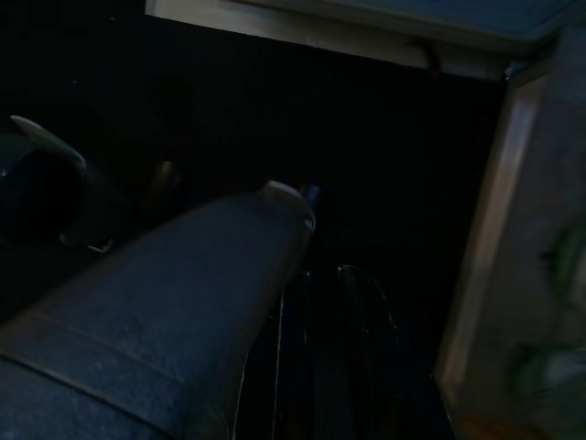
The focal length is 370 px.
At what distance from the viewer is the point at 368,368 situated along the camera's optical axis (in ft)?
0.220

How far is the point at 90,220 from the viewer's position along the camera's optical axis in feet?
1.154

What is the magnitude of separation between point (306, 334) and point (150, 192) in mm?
602

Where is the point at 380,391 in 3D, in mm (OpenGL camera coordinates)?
(15, -30, -63)

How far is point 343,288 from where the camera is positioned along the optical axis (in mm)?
92

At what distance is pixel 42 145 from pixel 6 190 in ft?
0.145

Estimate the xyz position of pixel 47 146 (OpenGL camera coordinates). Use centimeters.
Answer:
(-18.9, 5.3, -28.4)

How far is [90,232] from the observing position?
0.361 metres

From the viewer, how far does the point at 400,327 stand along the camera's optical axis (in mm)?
77

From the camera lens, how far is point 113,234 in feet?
1.449

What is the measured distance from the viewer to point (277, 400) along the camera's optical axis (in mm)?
64

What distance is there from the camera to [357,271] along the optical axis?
0.317 feet

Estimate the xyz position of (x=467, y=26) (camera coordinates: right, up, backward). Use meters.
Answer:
(0.237, 0.258, -0.502)

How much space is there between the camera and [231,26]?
2.180 feet

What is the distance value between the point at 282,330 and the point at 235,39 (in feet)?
2.255
